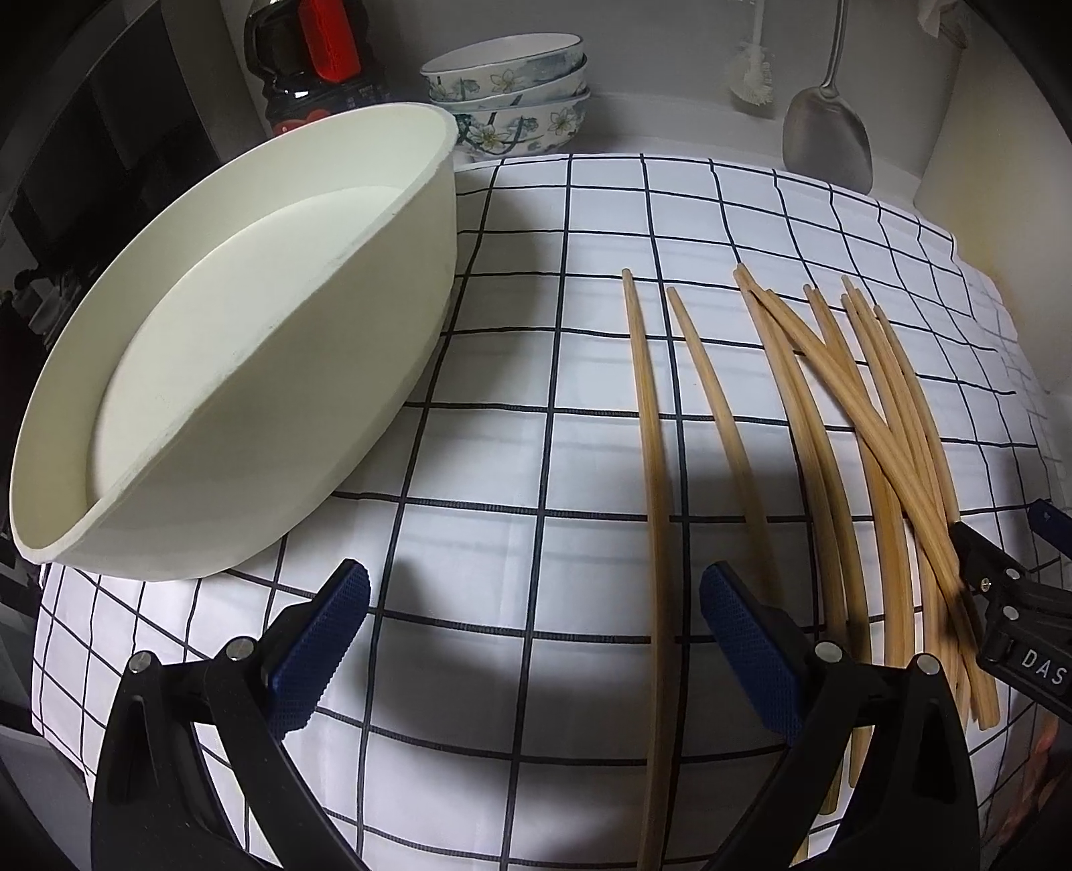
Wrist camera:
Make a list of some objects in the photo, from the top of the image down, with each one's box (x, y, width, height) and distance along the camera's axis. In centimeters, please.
floral ceramic bowl: [455, 90, 135, 69]; 21.4 cm
wooden chopstick: [622, 269, 55, 602]; 9.5 cm
wooden chopstick: [667, 287, 117, 319]; 11.3 cm
wooden chopstick: [742, 287, 108, 528]; 15.4 cm
wooden chopstick: [770, 328, 102, 457]; 11.4 cm

